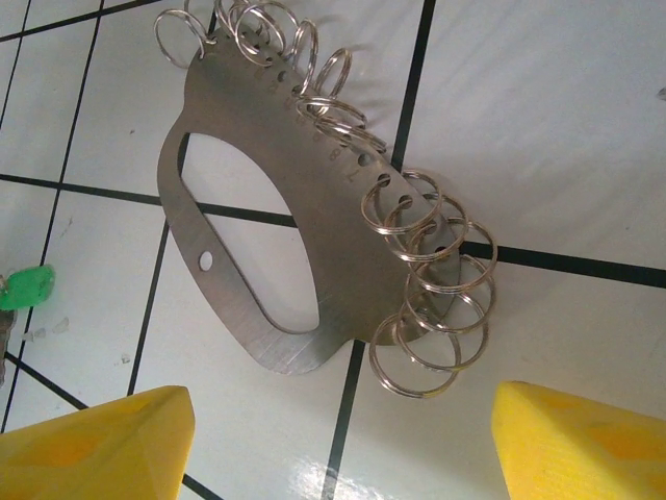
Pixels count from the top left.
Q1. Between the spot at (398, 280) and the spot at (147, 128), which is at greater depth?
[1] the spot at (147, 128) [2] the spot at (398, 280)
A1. [1] the spot at (147, 128)

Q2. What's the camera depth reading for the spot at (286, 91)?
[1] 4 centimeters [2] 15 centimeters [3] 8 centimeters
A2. [2] 15 centimeters

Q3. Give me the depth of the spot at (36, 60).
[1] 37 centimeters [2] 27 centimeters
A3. [2] 27 centimeters

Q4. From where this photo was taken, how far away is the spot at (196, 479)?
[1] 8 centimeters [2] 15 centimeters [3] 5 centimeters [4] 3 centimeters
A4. [2] 15 centimeters

